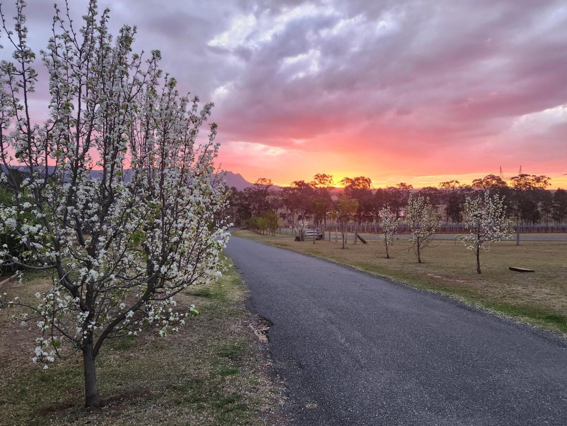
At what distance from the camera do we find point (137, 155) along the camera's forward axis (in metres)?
6.03

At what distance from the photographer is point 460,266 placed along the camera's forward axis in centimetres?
2272

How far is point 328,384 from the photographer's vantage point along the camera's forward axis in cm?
690

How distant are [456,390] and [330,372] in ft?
7.82

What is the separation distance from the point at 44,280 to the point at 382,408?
16.2 m

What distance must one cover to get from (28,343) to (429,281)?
15.9 metres

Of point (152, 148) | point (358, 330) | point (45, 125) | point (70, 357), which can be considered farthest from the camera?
point (358, 330)

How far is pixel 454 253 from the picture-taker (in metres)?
31.9

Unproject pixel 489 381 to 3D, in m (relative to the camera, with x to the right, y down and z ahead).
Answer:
(4.08, 3.32, 7.01)

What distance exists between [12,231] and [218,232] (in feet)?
10.3

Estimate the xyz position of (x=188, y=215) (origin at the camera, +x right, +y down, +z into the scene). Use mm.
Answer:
(-1627, 42, 5935)

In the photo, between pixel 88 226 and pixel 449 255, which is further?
pixel 449 255

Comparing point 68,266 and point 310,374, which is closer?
point 68,266

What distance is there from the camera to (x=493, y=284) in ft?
53.3

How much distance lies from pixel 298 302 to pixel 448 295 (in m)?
6.18

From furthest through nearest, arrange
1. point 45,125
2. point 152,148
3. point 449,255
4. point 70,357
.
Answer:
point 449,255 > point 70,357 > point 152,148 > point 45,125

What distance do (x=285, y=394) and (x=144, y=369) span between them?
326 centimetres

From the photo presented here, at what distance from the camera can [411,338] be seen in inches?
369

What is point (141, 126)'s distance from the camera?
20.3 feet

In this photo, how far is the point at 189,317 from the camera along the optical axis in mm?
11480

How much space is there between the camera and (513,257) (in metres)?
27.7

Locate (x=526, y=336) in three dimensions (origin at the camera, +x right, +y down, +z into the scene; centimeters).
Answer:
(661, 335, 960)

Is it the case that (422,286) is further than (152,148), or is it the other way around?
(422,286)
